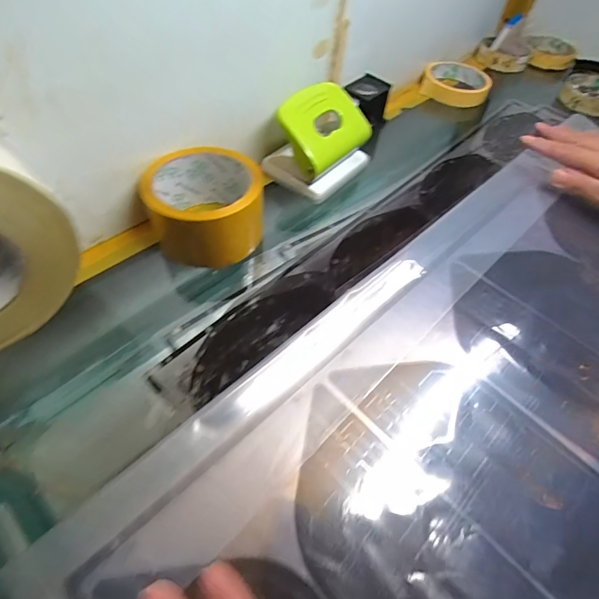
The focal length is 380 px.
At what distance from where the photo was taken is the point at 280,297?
30.5 cm

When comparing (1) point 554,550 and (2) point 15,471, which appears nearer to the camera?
(1) point 554,550

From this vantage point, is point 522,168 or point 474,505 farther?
point 522,168

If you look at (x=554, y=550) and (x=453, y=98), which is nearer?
(x=554, y=550)

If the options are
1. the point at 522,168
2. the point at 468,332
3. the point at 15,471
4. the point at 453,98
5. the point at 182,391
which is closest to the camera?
the point at 182,391

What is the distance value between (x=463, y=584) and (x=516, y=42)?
748 millimetres

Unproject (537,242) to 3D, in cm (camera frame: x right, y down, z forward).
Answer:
(22.9, -5.5, 36.4)

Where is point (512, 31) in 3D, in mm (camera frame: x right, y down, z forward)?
(327, -412, 583)

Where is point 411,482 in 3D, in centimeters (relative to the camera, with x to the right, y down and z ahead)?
(6.7, 10.9, 22.6)

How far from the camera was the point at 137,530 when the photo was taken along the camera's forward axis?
0.672 feet

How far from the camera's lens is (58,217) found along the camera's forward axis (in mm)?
232

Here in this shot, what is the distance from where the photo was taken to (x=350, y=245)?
347 millimetres

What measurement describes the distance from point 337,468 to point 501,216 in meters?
0.303

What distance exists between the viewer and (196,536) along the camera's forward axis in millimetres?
205

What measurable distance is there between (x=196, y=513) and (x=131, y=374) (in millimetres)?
273

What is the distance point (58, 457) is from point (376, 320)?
35.5 centimetres

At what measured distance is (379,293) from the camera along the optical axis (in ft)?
1.023

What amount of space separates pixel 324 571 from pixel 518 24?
758 millimetres

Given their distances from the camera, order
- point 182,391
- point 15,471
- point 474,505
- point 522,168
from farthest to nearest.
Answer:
1. point 522,168
2. point 15,471
3. point 182,391
4. point 474,505

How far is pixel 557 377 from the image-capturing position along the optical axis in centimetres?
27.6

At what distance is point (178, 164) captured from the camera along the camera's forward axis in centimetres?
32.9

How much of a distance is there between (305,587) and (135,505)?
102mm

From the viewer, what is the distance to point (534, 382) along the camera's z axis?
27.4cm
